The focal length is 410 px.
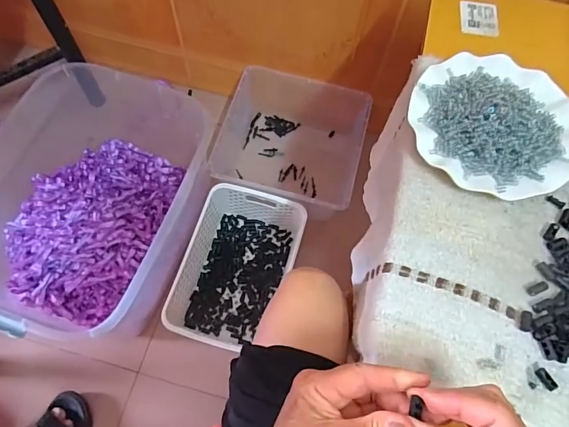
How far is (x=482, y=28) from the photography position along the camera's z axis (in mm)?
538

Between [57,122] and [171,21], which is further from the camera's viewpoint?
[57,122]

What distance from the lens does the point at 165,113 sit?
1036 mm

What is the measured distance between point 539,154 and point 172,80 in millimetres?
875

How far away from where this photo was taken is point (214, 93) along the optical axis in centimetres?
106.0

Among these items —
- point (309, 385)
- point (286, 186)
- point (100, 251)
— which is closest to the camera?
point (309, 385)

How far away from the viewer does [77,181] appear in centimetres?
85.1

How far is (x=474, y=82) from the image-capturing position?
46.8 cm

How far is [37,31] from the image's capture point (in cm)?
104.8

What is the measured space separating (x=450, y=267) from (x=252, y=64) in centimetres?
71.0

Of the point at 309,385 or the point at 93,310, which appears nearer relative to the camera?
the point at 309,385

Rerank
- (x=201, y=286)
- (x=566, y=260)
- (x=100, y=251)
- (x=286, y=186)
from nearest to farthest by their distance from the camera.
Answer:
(x=566, y=260) < (x=100, y=251) < (x=201, y=286) < (x=286, y=186)

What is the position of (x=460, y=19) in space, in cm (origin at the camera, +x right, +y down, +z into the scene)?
(23.1, -25.5, 54.3)

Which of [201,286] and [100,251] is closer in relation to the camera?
[100,251]

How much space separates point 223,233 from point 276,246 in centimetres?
12.1

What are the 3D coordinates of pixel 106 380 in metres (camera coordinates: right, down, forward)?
(-0.353, 0.332, 0.823)

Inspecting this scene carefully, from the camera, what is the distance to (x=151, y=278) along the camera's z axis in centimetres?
82.1

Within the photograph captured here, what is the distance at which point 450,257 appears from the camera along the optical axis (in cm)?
41.0

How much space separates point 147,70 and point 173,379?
727 millimetres

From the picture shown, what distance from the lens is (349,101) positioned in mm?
961

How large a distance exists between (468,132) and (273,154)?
615 mm

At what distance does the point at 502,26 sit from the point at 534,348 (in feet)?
1.40

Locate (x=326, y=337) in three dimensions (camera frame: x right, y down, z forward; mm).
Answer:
(42, 126, 419)
